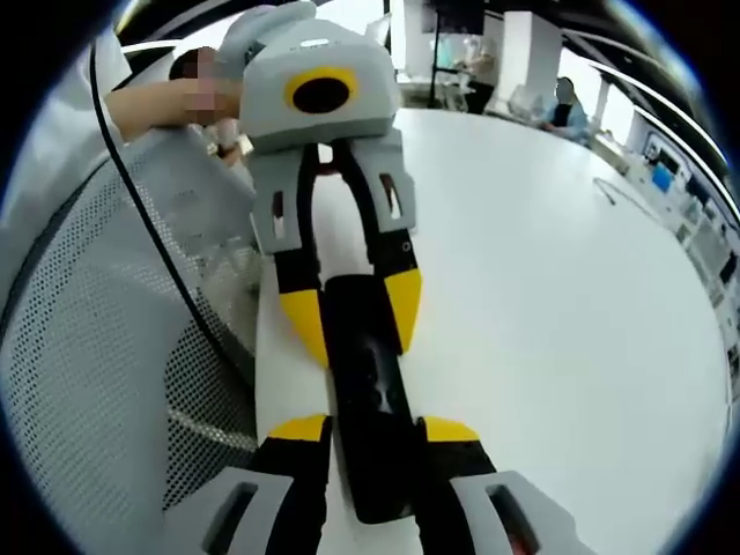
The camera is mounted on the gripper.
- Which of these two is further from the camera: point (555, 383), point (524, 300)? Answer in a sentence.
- Point (524, 300) is the more distant one.
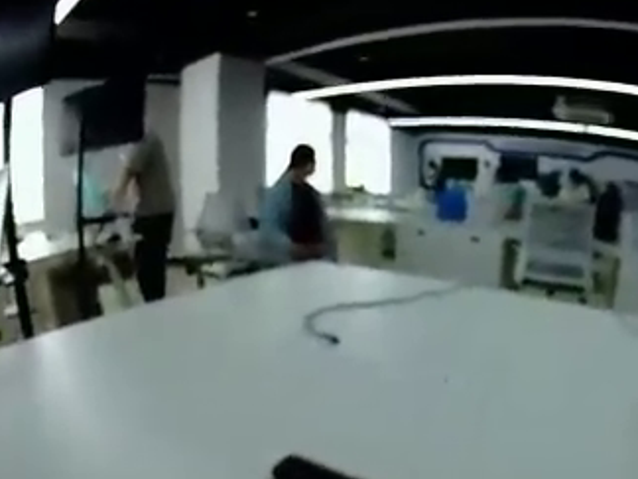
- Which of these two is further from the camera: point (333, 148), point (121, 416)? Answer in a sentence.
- Point (333, 148) is the more distant one.
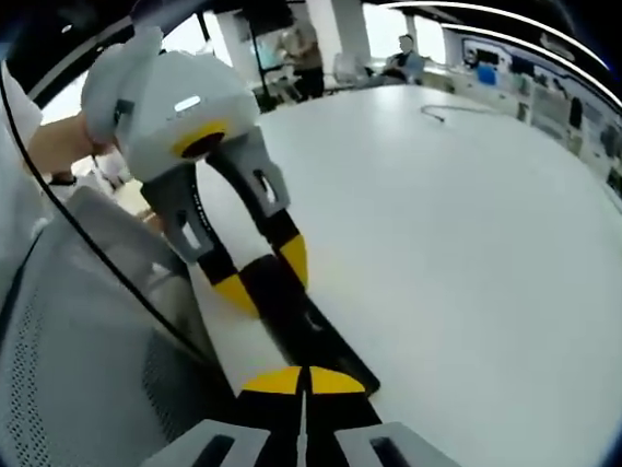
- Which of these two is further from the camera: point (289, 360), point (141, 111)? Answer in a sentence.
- Point (289, 360) is the more distant one.
